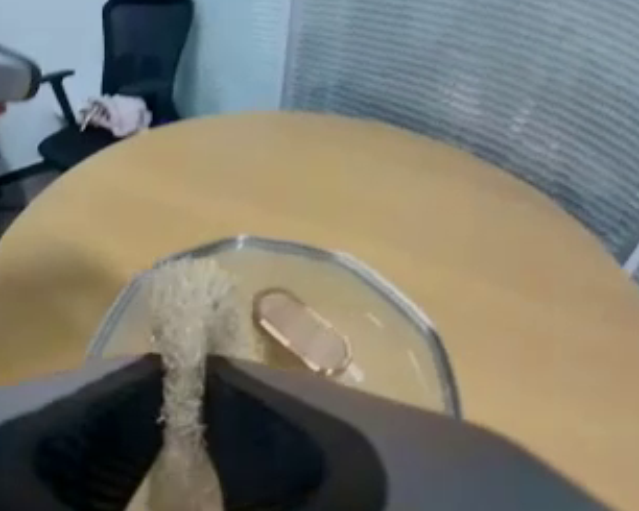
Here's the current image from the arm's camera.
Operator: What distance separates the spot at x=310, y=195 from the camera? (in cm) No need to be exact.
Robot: 47 centimeters
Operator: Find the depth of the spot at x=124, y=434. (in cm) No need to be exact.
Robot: 7 centimeters
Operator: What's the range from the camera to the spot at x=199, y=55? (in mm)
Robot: 1083 millimeters
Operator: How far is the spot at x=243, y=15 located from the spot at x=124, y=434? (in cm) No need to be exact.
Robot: 122 centimeters
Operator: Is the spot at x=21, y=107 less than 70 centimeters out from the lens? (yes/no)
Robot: no
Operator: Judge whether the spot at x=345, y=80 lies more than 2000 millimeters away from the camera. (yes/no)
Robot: no
